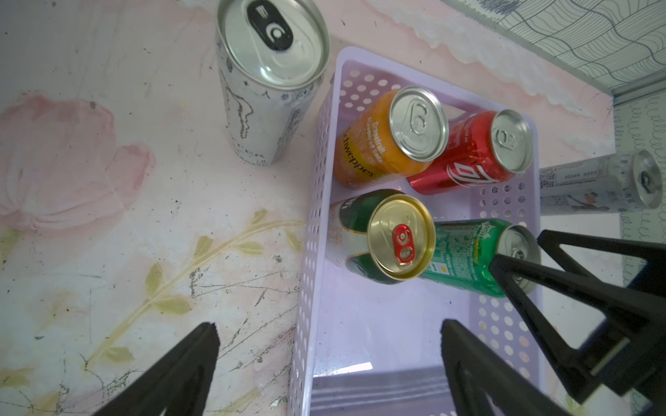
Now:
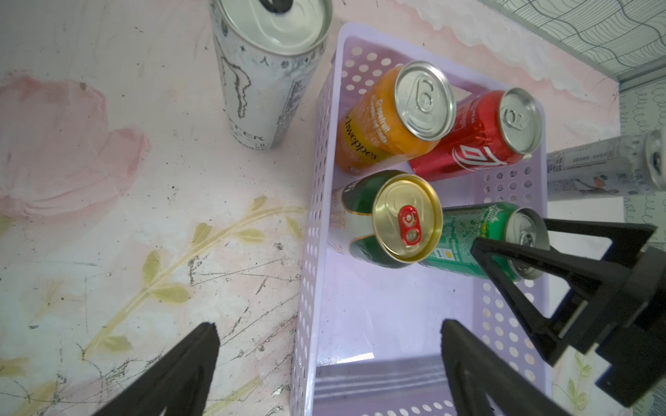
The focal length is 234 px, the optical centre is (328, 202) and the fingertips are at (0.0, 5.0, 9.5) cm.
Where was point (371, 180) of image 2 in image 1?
[367, 198]
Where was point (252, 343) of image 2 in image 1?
[250, 354]
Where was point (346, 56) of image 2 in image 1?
[345, 77]
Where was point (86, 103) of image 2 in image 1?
[95, 121]
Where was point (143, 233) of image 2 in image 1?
[147, 246]
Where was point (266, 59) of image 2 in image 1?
[267, 93]
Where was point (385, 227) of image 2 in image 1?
[380, 245]
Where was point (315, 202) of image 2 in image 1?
[313, 217]
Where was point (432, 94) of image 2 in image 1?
[425, 117]
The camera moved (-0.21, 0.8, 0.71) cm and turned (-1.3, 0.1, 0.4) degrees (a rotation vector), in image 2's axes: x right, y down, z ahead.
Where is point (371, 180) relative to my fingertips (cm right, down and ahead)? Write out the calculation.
Same point in image 1: (367, 198)
Lens distortion: small
With the camera's turn undone = (367, 198) rotated by (1.3, -0.1, -0.4) degrees = (367, 192)
Parallax in y = 192 − 180 = 12 px
Pixels from centre = 192 − 202 = -10 px
Depth = (focal length × move down − pixels from centre × move ahead) / parallax = (234 × 0.8 − (-10) × 0.71) / 12 = (187.2 − (-7.1)) / 12 = 194.3 / 12 = 16.2 cm
Right of the camera = (x − centre x) × depth / focal length = (371 − 328) × 16.2 / 234 = 3.0 cm
Down from the camera = (y − centre y) × depth / focal length = (180 − 202) × 16.2 / 234 = -1.5 cm
Offset = (right, down, depth) − fingertips = (3.0, -1.5, 16.2) − (0.0, 5.0, 9.5) = (3.0, -6.5, 6.7) cm
Between the fingers? no
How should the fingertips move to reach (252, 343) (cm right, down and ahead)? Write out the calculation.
Same point in image 1: (250, 354)
Lens distortion: small
With the camera's turn undone = (250, 354) rotated by (1.3, -0.1, -0.4) degrees = (252, 347)
Parallax in y = 347 − 343 = 4 px, too small to triangulate
Depth ≈ 22.2 cm
Right of the camera ≈ -7.2 cm
Down from the camera ≈ 12.5 cm
Offset = (right, down, depth) − fingertips = (-7.2, 12.5, 22.2) − (0.0, 5.0, 9.5) = (-7.2, 7.5, 12.7) cm
Between the fingers? no
